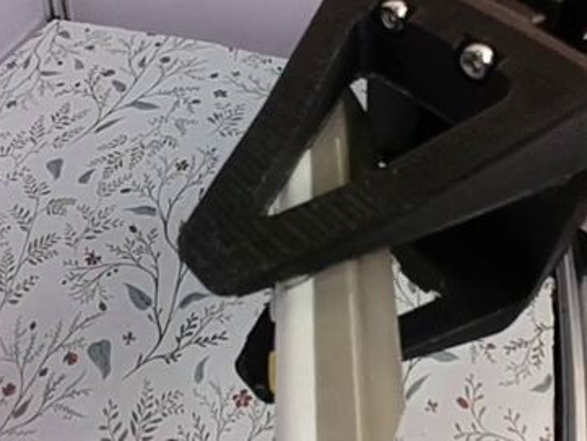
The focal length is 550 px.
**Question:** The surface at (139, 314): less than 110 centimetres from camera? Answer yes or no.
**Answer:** Yes

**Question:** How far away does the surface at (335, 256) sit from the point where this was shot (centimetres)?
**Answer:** 9.1 centimetres

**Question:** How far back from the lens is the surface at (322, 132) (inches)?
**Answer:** 4.5 inches

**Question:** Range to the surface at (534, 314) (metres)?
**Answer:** 0.458 metres

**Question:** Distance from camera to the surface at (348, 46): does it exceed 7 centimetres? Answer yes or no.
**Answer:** Yes

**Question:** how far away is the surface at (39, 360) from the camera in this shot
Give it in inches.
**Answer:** 15.6 inches

